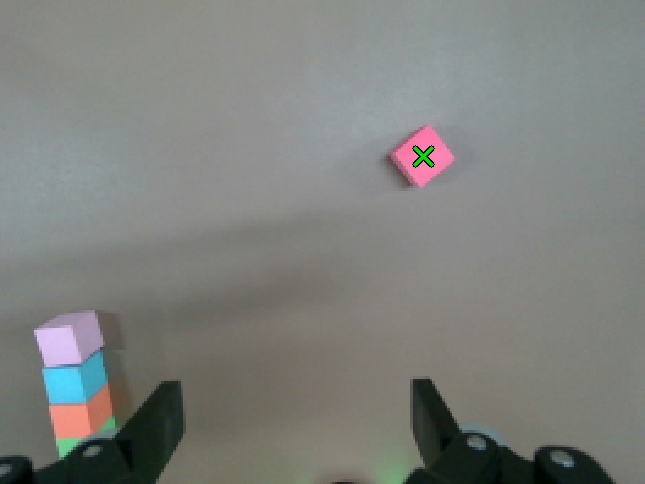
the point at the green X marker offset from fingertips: 0.144 m to the right, 0.132 m up, 0.364 m forward.
